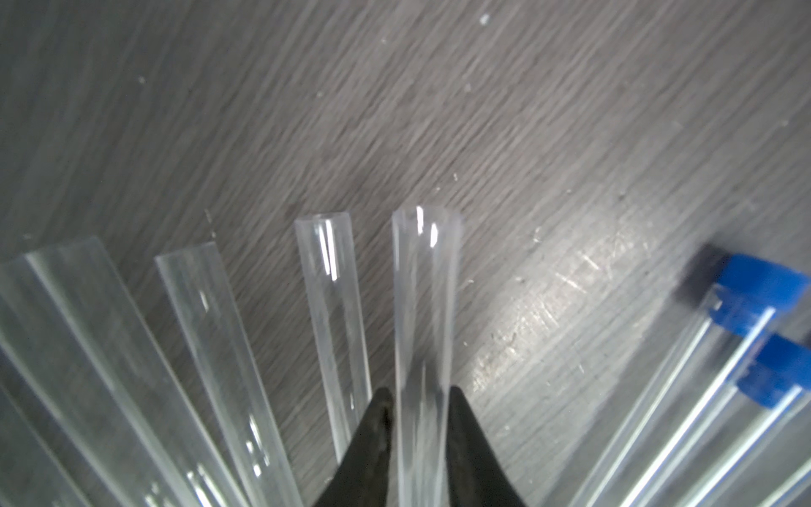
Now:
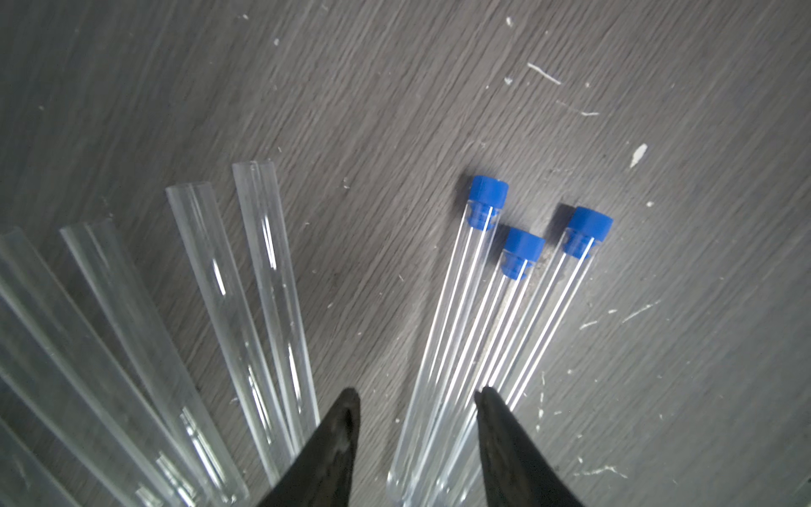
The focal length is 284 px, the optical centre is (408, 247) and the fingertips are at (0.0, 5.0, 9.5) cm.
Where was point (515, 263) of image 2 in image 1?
[773, 384]
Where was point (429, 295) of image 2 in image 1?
[612, 396]
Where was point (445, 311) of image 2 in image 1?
[635, 425]
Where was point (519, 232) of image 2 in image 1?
[792, 346]
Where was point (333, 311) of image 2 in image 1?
[480, 396]
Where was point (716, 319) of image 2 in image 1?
out of view
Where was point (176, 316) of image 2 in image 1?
[276, 371]
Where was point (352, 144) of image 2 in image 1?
[561, 182]
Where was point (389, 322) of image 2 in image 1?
[550, 421]
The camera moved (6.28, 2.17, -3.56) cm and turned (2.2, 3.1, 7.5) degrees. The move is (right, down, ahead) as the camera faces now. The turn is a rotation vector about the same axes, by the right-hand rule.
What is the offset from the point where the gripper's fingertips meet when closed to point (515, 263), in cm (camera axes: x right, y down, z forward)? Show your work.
Same point in image 1: (773, 384)
Lens distortion: small
With the camera's turn undone = (773, 384) rotated by (-2.2, -3.1, -7.5) degrees = (754, 342)
Shift in x = 754 - 515 = 239 px
Pixels from centre = 754 - 408 = 346 px
Depth = (focal length · move right - pixels from centre · move ahead) / shift = (284 · 6.28 - 346 · (-3.56)) / 239 = (1783.52 - (-1231.76)) / 239 = 3015.28 / 239 = 12.6 cm
Right of the camera = (x - centre x) · depth / focal length = (515 - 408) · 12.6 / 284 = 4.7 cm
Down from the camera = (y - centre y) · depth / focal length = (263 - 247) · 12.6 / 284 = 0.7 cm
From the fingertips = (right, down, depth) - fingertips = (4.7, 0.7, 12.6) - (0.0, 5.0, 9.5) = (4.7, -4.3, 3.1) cm
If I closed now, would that point be between the fingertips? no
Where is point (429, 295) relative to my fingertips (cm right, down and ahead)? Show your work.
Same point in image 1: (612, 396)
Lens distortion: small
With the camera's turn undone = (612, 396) rotated by (-2.2, -3.1, -7.5) degrees = (611, 377)
Shift in x = 611 - 429 = 182 px
Pixels from centre = 611 - 408 = 203 px
Depth = (focal length · move right - pixels from centre · move ahead) / shift = (284 · 6.28 - 203 · (-3.56)) / 182 = (1783.52 - (-722.68)) / 182 = 2506.2 / 182 = 13.8 cm
Right of the camera = (x - centre x) · depth / focal length = (429 - 408) · 13.8 / 284 = 1.0 cm
Down from the camera = (y - centre y) · depth / focal length = (295 - 247) · 13.8 / 284 = 2.3 cm
From the fingertips = (right, down, depth) - fingertips = (1.0, 2.3, 13.8) - (0.0, 5.0, 9.5) = (1.0, -2.7, 4.3) cm
If I closed now, would that point be between the fingertips? no
